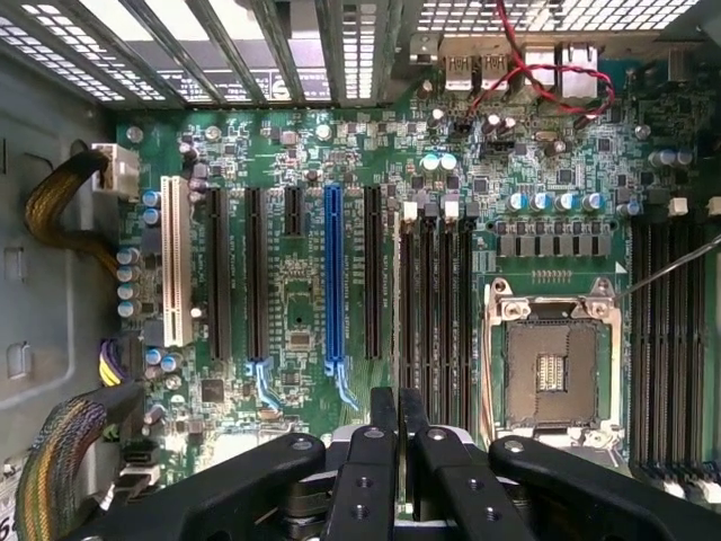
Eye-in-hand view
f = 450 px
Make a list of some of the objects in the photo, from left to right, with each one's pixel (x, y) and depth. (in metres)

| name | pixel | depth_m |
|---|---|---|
| black yellow power cable | [45, 205] | 0.165 |
| multicolored cable bundle | [46, 503] | 0.153 |
| multicolored cable bundle | [110, 371] | 0.199 |
| green motherboard | [337, 256] | 0.228 |
| red wire | [521, 68] | 0.201 |

